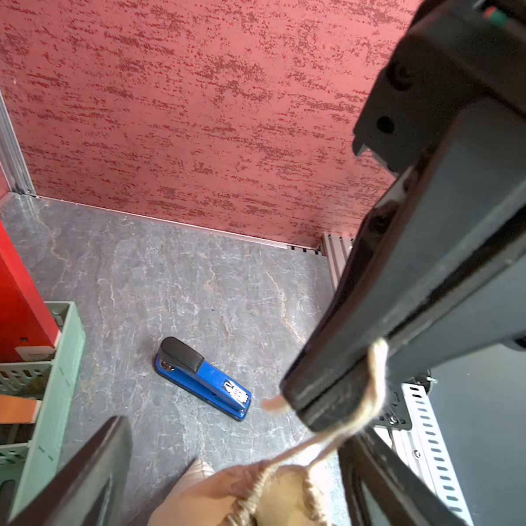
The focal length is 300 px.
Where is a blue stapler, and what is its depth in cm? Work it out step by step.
Location: (180, 364)
Endpoints: (158, 350), (249, 405)
Size in pixels = √((249 − 158)² + (405 − 350)²) = 106 px
Physical size ≈ 14.5 cm
Depth = focal length × physical size / size in pixels = 300 × 14.5 / 106 = 41.0 cm
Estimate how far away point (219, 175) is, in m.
0.656
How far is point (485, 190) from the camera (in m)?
0.064
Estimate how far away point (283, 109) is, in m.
0.552
